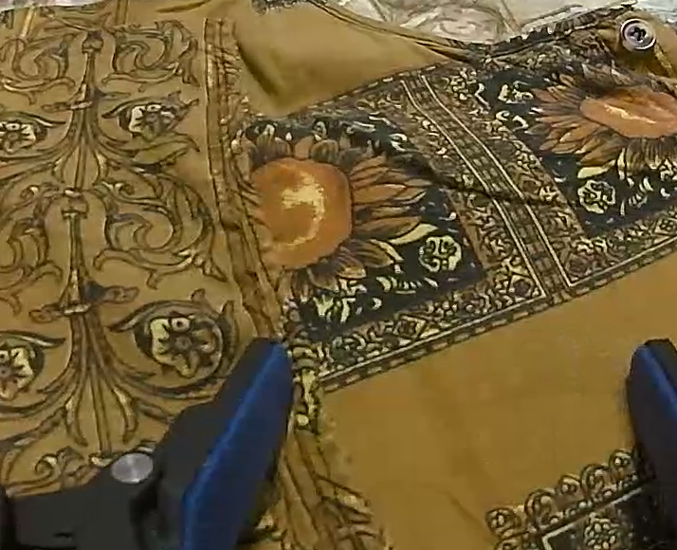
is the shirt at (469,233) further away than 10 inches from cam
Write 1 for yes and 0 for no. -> 0
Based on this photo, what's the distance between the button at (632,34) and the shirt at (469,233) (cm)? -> 9.2
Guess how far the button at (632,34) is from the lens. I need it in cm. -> 15.7
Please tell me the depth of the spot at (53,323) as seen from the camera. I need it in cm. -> 12.7
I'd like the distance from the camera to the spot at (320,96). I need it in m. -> 0.172
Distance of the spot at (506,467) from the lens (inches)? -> 4.2
